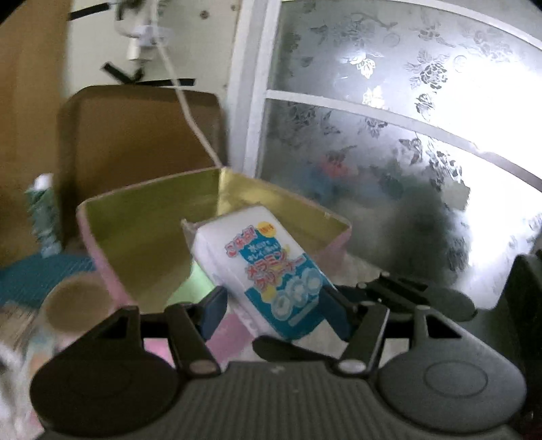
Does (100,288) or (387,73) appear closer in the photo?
(100,288)

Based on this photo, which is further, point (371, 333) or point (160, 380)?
point (371, 333)

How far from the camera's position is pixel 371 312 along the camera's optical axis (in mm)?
88

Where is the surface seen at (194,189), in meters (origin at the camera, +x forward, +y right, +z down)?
(0.464, -0.161, -0.078)

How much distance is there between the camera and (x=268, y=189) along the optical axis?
0.440 m

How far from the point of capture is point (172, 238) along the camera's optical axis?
373 millimetres

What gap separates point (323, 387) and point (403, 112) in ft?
1.550

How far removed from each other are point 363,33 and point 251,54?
0.892 ft

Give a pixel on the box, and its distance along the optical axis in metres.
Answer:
[102,230], 0.336 metres

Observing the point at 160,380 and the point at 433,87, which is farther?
the point at 433,87

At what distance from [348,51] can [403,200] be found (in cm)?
32.2

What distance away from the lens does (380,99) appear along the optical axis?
0.401 metres

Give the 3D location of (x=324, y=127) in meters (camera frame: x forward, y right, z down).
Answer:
(0.495, 0.100, -0.216)

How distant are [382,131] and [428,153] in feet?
0.320

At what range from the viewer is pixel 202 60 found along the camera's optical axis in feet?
1.496

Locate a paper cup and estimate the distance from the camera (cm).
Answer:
(76, 306), 16.6 cm

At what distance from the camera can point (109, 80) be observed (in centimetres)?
32.0

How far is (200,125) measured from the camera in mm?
486

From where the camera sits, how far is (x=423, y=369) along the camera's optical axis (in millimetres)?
51

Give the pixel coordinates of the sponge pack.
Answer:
[268,278]
